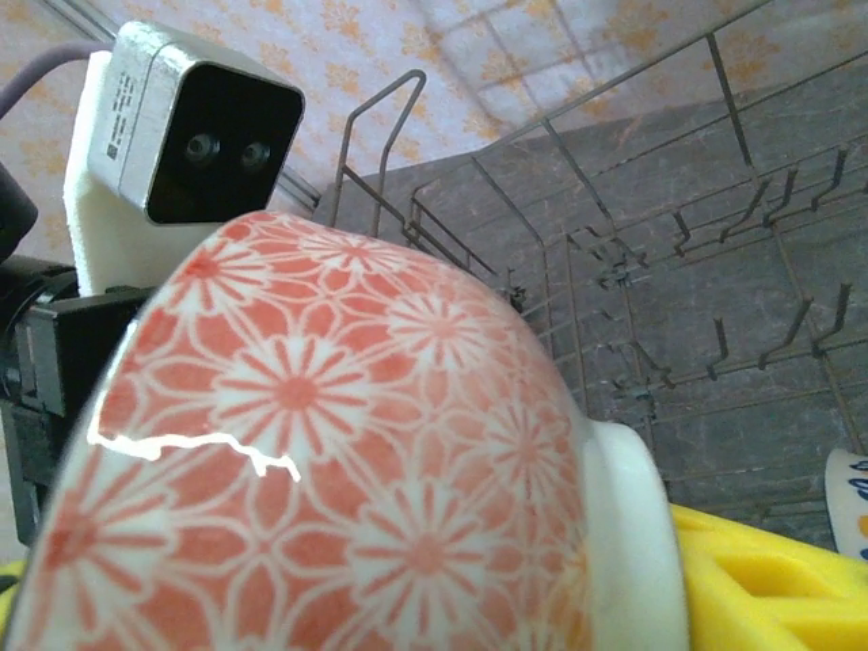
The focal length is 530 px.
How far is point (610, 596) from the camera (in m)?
0.06
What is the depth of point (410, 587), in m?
0.05
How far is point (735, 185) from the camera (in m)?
0.44
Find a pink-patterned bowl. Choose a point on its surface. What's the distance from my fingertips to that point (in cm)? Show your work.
Where the fingertips would meet: pixel (441, 520), depth ≈ 9.3 cm
Pink-patterned bowl: pixel (332, 448), depth ≈ 5.8 cm
Ahead = object depth − fingertip depth = 5.8 − 9.3 = -3.5 cm
Right of the fingertips ≈ -1.2 cm
Down from the fingertips ≈ -2.1 cm
Total distance = √(ahead² + right² + down²) = √((-3.5)² + (-1.2)² + (-2.1)²) = 4.3 cm
